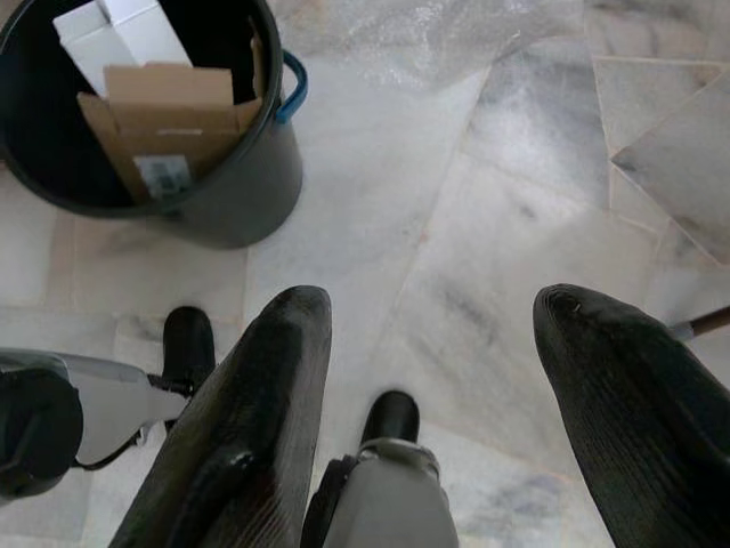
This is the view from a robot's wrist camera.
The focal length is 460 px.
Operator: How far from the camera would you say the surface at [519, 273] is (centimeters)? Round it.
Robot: 67 centimeters
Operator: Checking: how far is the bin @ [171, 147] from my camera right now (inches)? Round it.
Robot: 18 inches
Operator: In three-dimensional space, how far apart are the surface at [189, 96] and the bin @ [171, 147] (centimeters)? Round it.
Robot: 7 centimeters
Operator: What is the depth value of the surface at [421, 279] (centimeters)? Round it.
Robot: 67 centimeters
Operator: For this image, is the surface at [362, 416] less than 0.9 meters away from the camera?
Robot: yes
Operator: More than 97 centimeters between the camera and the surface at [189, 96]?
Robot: no
